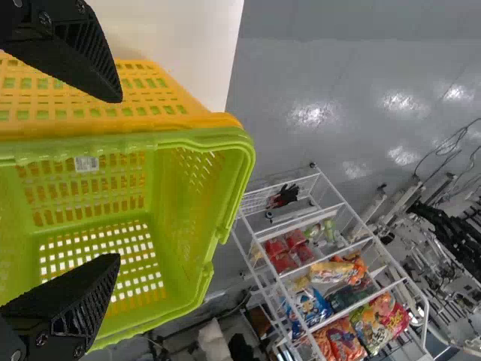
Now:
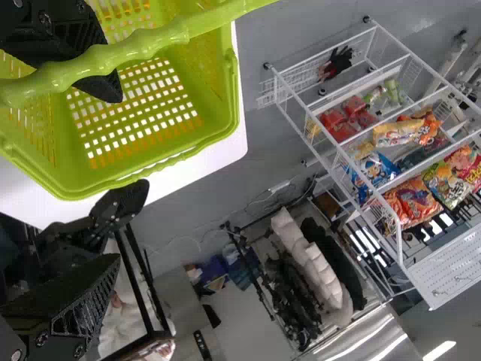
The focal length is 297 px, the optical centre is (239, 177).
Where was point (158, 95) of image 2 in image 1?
[131, 260]
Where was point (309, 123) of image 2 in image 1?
[253, 248]
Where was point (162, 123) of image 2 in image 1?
[129, 291]
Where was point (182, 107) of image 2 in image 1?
[150, 277]
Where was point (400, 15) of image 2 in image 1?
[339, 166]
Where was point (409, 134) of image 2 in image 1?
[340, 275]
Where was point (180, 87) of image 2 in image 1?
[153, 254]
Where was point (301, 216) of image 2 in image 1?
[230, 329]
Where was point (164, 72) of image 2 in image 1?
[141, 237]
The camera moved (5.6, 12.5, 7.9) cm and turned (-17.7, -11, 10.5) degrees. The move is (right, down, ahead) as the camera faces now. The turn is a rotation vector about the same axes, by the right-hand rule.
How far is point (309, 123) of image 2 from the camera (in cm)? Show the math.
In image 1: (253, 248)
Lens distortion: small
Corrected for the turn = (253, 248) rotated by (17.7, 11, -10.5) degrees = (315, 147)
Disparity in y = 147 - 123 = 24 px
Pixels from centre = 147 - 177 = -30 px
Depth = (focal length * move down - pixels from centre * move ahead) / disparity = (297 * 12.5 - (-30) * 7.9) / 24 = (3712.5 - (-237)) / 24 = 3949.5 / 24 = 164.6 cm
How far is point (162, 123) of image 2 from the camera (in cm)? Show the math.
In image 1: (129, 291)
Lens distortion: small
Corrected for the turn = (129, 291) rotated by (17.7, 11, -10.5) degrees = (208, 203)
Disparity in y = 203 - 123 = 80 px
Pixels from centre = 203 - 177 = 26 px
Depth = (focal length * move down - pixels from centre * move ahead) / disparity = (297 * 12.5 - 26 * 7.9) / 80 = (3712.5 - 205.4) / 80 = 3507.1 / 80 = 43.8 cm
